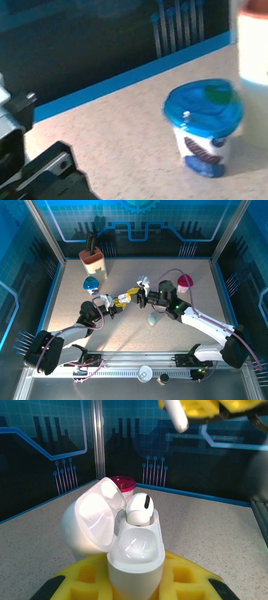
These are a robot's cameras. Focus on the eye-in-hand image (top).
the blue cup near 203,126, width
(A) 9.2 centimetres (B) 18.1 centimetres
Answer: A
How far into the scene is the blue cup near 203,126, counting from the camera?
(A) 11.0 centimetres (B) 21.5 centimetres (C) 83.1 centimetres (D) 42.3 centimetres
Answer: D
